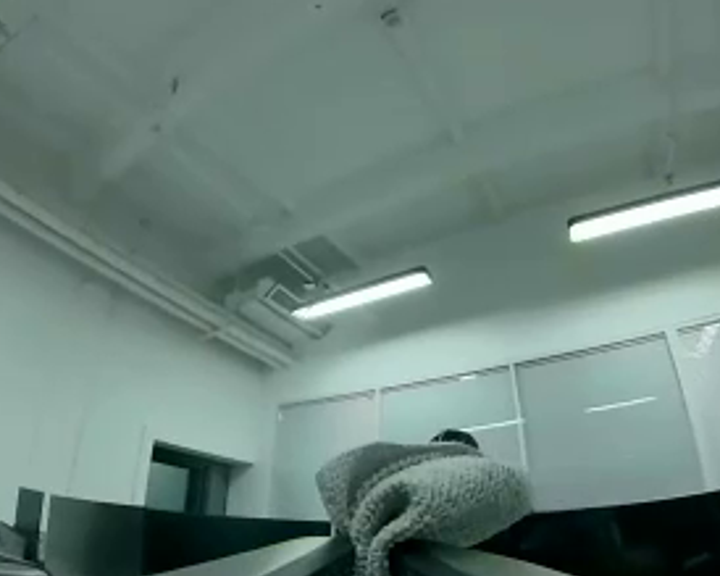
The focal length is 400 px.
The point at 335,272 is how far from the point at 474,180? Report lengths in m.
1.751 m

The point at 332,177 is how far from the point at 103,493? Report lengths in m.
2.945 m

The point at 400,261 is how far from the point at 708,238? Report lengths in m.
2.732 m

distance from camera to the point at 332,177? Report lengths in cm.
309.8 cm

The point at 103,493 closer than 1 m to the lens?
no

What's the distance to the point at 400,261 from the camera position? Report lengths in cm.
394.4 cm

